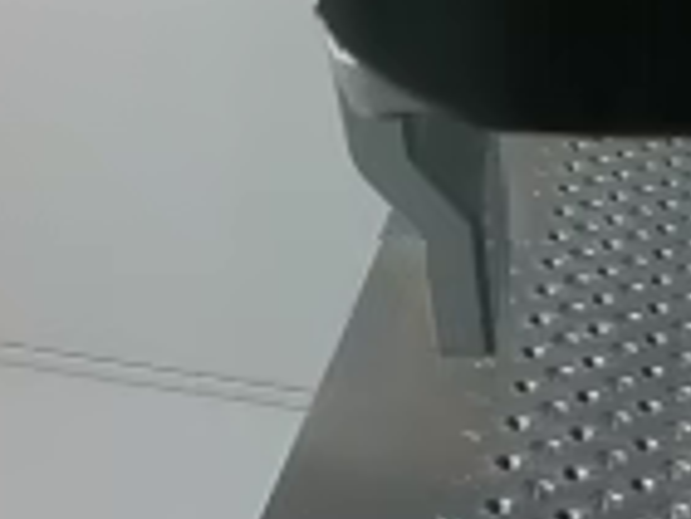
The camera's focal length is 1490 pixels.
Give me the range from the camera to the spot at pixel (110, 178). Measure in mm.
1455 millimetres
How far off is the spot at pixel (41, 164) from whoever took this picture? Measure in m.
1.464 metres
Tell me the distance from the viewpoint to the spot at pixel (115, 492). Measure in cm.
143.5 centimetres
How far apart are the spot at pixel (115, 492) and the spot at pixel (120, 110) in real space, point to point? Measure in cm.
35.0 centimetres
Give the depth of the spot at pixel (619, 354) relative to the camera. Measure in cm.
49.2 centimetres
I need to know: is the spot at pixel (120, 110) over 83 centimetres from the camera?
yes
